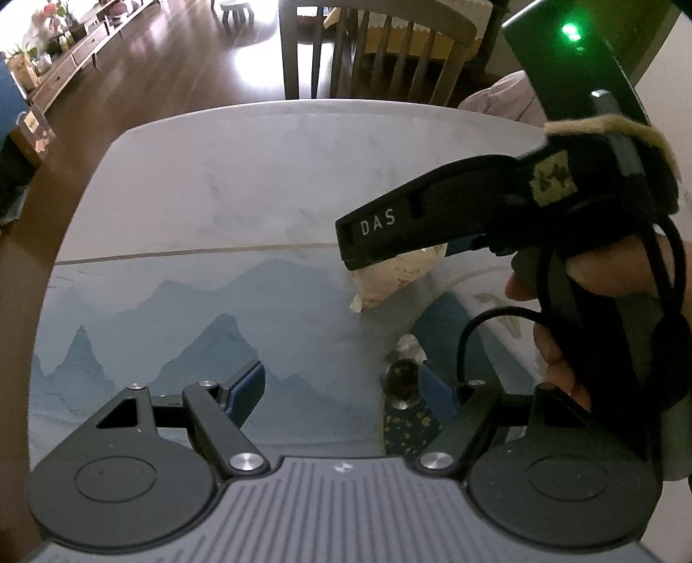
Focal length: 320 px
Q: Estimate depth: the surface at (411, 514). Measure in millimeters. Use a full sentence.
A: The distance between the lens and the surface at (411, 514) is 46 millimeters.
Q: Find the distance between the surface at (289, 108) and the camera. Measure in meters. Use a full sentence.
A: The camera sees the surface at (289, 108) at a depth of 0.306 meters.
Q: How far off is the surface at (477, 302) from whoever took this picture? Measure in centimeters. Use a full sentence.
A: In camera coordinates, the surface at (477, 302) has a depth of 24.2 centimeters.
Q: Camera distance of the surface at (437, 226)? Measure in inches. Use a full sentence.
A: The distance from the camera to the surface at (437, 226) is 4.5 inches.
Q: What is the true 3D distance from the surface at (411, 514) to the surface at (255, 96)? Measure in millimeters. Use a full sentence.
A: From the surface at (411, 514) to the surface at (255, 96) it is 1758 millimeters.
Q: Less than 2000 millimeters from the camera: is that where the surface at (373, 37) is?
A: Yes.
